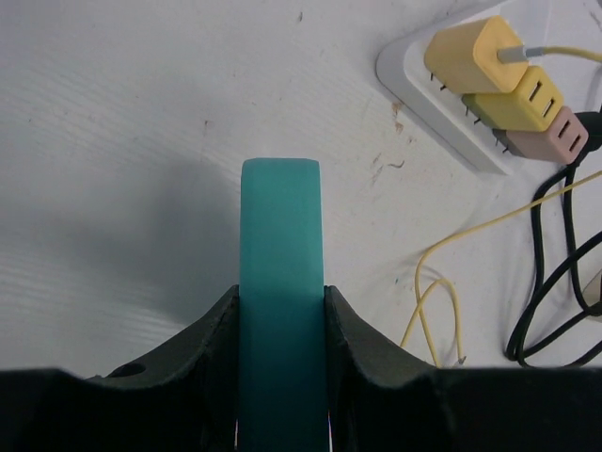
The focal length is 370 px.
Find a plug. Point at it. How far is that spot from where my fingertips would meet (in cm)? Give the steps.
Where the fingertips would meet: pixel (286, 289), depth ~ 14.8 cm
Plug: pixel (461, 56), depth ~ 20.7 cm
Ahead = object depth - fingertip depth = 20.7 - 14.8 = 5.9 cm
Right of the fingertips ~ 9.6 cm
Down from the fingertips ~ -12.3 cm
Total distance = sqrt(ahead**2 + right**2 + down**2) = sqrt(5.9**2 + 9.6**2 + (-12.3)**2) = 16.7 cm
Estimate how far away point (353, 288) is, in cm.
27.2
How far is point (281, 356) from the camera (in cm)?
12.0
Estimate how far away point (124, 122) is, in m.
0.188
